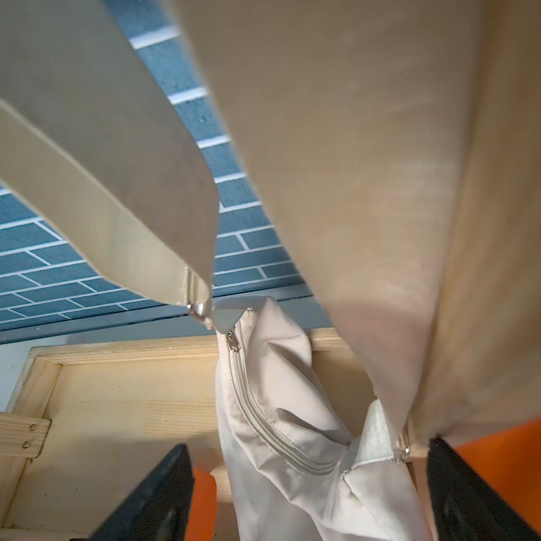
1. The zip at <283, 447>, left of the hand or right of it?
left
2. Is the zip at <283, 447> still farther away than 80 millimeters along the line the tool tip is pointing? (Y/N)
Y
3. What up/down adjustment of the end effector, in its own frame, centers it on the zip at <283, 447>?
down: 203 millimeters
